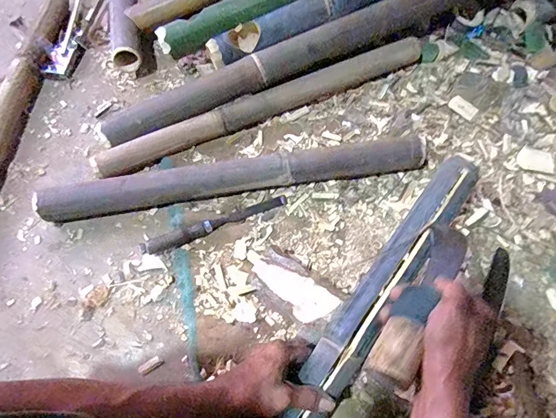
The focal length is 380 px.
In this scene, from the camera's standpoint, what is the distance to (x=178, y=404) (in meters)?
0.383

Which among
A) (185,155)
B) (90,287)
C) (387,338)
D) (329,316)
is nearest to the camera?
(387,338)

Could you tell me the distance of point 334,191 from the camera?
67.0 cm

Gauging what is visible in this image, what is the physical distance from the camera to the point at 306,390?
1.486ft

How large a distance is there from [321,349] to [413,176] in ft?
1.168

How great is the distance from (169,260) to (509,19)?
33.04 inches

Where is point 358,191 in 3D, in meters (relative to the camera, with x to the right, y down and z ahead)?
(0.141, -0.031, 0.668)

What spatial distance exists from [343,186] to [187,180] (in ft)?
0.885

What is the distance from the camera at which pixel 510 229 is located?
63.8cm

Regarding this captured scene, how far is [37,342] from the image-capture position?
1.885 ft

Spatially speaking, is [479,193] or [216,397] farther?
[479,193]

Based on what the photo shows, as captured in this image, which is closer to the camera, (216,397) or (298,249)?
(216,397)

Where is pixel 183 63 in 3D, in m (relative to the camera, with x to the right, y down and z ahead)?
(-0.199, -0.304, 0.793)

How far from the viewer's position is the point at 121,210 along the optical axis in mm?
642

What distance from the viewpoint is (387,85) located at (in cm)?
77.3

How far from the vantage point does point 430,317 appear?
384 mm

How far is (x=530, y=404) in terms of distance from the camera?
0.531m

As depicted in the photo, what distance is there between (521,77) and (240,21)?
55.8 cm

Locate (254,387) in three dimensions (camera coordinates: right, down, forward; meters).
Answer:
(-0.026, 0.197, 0.420)

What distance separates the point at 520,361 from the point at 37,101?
0.960 metres

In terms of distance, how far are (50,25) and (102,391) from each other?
0.791m

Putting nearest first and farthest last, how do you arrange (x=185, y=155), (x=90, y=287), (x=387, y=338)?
(x=387, y=338) → (x=90, y=287) → (x=185, y=155)

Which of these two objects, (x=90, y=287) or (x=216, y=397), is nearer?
(x=216, y=397)
